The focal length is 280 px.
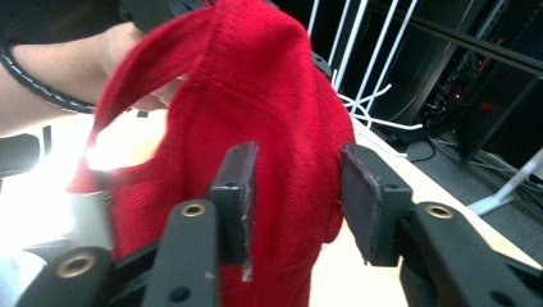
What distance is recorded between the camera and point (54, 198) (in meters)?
0.399

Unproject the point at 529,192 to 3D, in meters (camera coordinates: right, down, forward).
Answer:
(1.583, 0.242, 1.693)

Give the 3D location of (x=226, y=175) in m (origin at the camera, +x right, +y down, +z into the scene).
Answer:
(-0.013, 0.006, 0.079)

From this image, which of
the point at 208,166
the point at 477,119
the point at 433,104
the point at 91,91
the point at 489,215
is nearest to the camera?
the point at 208,166

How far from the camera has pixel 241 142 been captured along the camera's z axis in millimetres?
118

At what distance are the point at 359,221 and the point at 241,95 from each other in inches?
2.31

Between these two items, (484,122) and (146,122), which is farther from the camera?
(484,122)

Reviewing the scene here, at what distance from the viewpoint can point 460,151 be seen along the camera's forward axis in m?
1.729

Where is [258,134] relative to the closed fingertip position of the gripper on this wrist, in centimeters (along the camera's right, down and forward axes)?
(-1.4, -1.4, 0.4)

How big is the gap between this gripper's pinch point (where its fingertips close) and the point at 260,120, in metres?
0.025

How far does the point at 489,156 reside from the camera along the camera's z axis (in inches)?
75.59

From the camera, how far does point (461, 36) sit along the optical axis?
3.473 feet

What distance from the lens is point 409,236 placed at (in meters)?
0.070

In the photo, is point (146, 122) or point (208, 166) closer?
point (208, 166)

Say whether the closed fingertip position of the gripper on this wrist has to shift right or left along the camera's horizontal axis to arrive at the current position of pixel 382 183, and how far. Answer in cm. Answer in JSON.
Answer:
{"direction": "right", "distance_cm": 2.1}

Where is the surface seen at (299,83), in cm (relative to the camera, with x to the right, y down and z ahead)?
(0.9, -2.3, 9.4)

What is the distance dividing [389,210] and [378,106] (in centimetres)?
190.1

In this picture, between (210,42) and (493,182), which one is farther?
(493,182)

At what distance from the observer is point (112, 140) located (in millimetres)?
519

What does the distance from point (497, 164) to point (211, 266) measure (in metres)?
2.377

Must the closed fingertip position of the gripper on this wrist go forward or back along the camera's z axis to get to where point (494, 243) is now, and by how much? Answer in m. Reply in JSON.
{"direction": "forward", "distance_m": 0.385}

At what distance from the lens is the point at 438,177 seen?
66.31 inches

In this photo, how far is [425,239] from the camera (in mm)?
61

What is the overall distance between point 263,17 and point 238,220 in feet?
0.271

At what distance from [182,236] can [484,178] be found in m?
2.174

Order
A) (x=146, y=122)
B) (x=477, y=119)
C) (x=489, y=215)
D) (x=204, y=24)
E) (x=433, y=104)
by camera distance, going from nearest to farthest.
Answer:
1. (x=204, y=24)
2. (x=146, y=122)
3. (x=489, y=215)
4. (x=477, y=119)
5. (x=433, y=104)

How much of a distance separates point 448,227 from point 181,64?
92 mm
